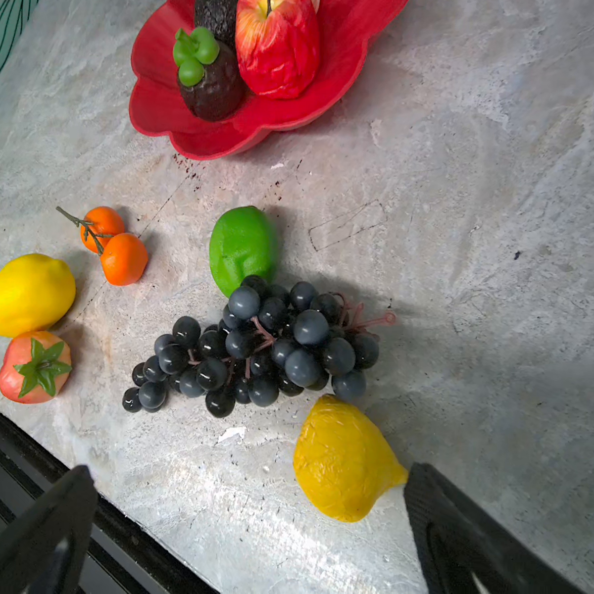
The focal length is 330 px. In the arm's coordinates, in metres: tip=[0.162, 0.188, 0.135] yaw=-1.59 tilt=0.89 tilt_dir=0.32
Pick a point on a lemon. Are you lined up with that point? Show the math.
Lemon: at (343, 458)
Going straight down, the gripper lands at: (309, 457)
Gap right in the image ~ 0.016 m
Gap up in the image ~ 0.000 m
Image right, in the arm's axes = (cos(yaw), sin(yaw)) = (cos(-1.59), sin(-1.59)) = (-0.019, -1.000)
Image up, in the arm's axes = (-sin(yaw), cos(yaw)) = (1.000, -0.019)
Move = gap right * image right + gap up * image up = 0.016 * (-0.019, -1.000) + 0.000 * (1.000, -0.019) = (0.000, -0.016) m
Goal = tip + move = (0.162, 0.188) + (0.000, -0.016) = (0.162, 0.172) m
Length of the move = sqrt(0.000**2 + (-0.016)**2) = 0.016 m
Lined up (within 0.02 m)? 0.016 < 0.02, so yes
